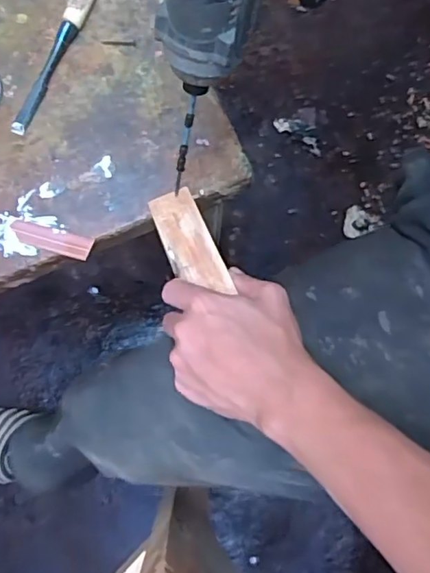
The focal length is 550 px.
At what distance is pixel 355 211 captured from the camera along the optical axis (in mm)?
1051

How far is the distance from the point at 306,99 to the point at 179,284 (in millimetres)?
799

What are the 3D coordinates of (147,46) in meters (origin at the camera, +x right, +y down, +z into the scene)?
(-0.070, -0.250, 0.529)

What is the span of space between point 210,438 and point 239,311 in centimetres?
11.6

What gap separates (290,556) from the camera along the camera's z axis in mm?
974

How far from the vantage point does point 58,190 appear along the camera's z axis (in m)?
0.500

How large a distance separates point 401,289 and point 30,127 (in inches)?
14.51

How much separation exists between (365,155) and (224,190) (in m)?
0.659

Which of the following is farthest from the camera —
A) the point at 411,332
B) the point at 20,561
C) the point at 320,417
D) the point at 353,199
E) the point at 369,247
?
the point at 353,199

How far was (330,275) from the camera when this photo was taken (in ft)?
1.549

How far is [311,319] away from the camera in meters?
0.455

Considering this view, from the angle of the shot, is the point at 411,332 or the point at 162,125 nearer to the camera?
the point at 411,332

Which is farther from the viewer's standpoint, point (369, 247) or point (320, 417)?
point (369, 247)

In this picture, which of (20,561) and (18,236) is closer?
(18,236)

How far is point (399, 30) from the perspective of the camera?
1.120 m

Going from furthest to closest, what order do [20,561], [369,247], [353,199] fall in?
[353,199] → [20,561] → [369,247]

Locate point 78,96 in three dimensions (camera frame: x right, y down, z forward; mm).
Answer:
(-139, -194, 519)

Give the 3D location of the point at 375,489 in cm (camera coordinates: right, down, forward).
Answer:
(8.5, 10.6, 32.6)

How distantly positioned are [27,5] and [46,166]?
193mm

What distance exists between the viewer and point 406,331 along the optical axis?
438mm

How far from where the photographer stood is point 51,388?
98.7 centimetres

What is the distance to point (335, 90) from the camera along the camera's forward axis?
1101 millimetres

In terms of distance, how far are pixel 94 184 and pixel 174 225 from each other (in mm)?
91
